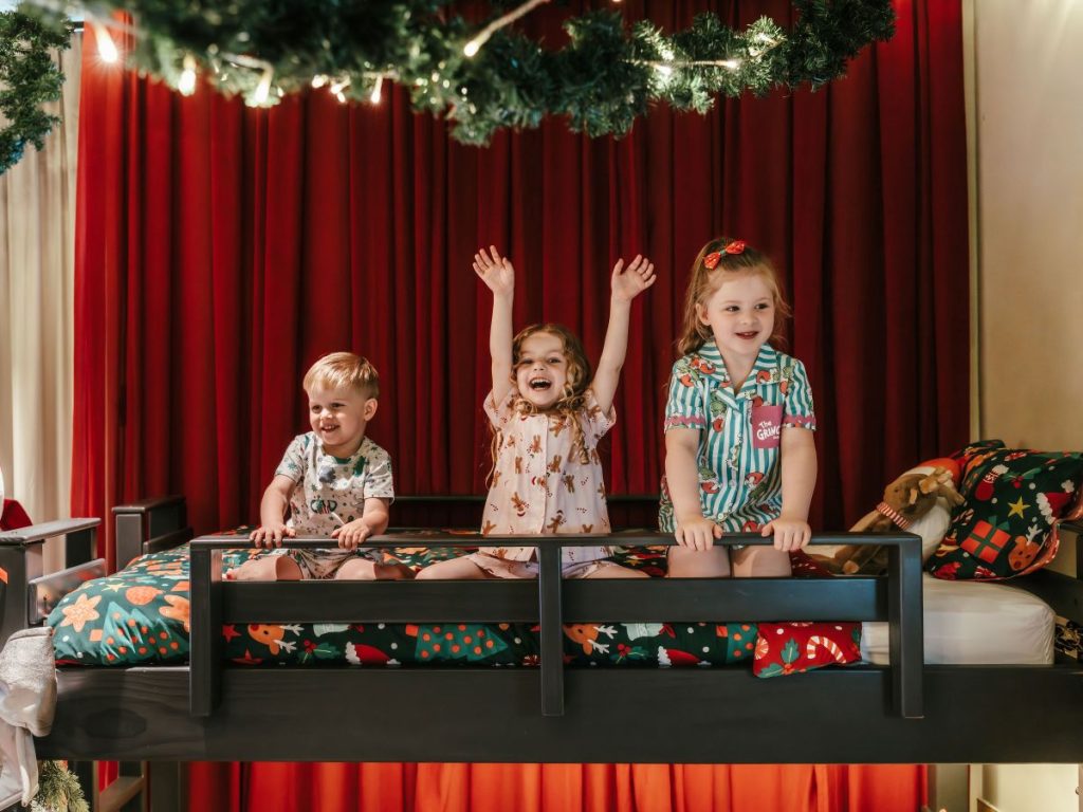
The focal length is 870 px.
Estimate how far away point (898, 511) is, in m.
2.215
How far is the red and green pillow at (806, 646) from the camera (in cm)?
178.3
